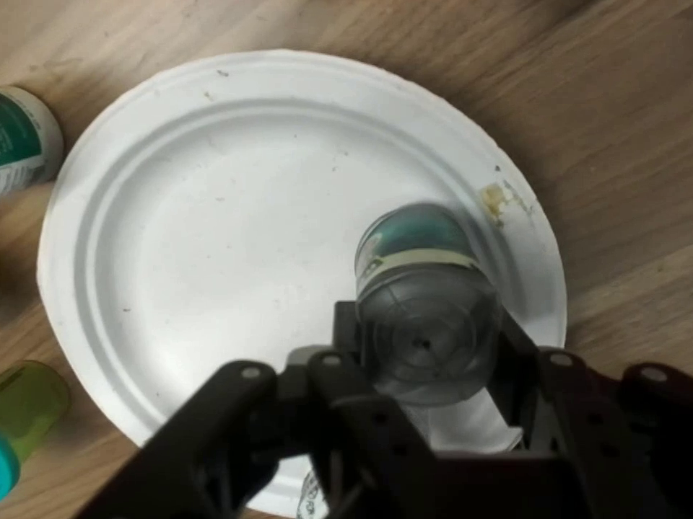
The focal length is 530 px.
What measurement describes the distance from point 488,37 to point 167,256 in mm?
156

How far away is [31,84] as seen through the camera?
213mm

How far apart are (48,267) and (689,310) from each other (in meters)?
0.263

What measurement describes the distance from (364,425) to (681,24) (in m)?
0.167

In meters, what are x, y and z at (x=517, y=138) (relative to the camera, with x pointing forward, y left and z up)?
(0.194, -0.061, 0.044)

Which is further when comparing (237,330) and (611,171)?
(237,330)

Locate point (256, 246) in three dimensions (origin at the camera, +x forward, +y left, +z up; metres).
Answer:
(0.226, 0.039, 0.005)

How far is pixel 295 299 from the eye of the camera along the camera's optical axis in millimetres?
234

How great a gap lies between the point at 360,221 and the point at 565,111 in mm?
83

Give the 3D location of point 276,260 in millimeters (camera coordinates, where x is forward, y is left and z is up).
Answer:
(227, 30, 0)

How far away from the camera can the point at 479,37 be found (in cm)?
18.3

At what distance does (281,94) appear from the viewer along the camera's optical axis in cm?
17.9

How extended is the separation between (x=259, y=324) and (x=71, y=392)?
0.122 m

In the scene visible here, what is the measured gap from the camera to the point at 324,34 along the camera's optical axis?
190mm

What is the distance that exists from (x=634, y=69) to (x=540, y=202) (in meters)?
0.052

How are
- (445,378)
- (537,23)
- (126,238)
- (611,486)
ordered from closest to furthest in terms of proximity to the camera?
(611,486) → (445,378) → (537,23) → (126,238)

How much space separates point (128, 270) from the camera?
23.5 cm

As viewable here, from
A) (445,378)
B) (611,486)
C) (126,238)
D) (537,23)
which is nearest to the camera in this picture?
(611,486)

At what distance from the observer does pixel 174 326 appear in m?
0.248

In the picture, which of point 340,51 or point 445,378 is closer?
point 445,378

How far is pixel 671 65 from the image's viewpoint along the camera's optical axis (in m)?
0.179

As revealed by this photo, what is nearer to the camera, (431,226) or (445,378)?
(445,378)

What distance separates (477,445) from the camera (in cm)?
23.3
